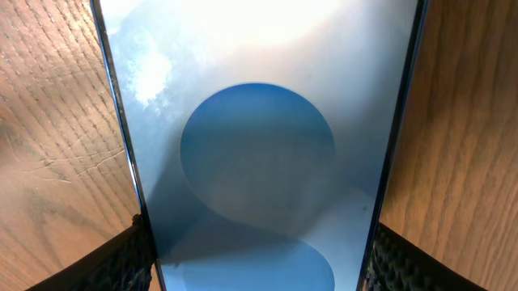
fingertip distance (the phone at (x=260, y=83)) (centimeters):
5.6
